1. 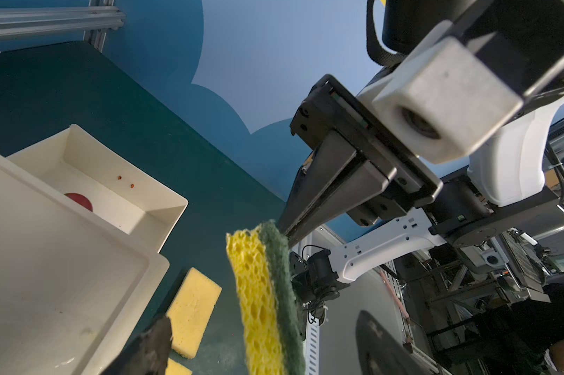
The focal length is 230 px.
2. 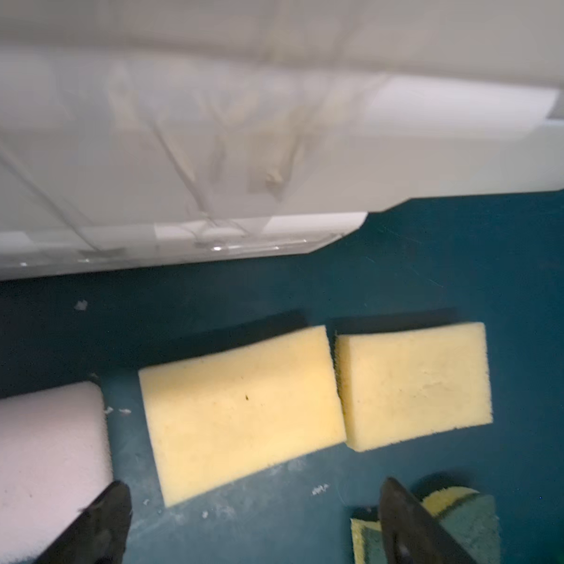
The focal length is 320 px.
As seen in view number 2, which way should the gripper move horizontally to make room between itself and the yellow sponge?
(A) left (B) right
A

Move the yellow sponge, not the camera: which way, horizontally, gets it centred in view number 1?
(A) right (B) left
A

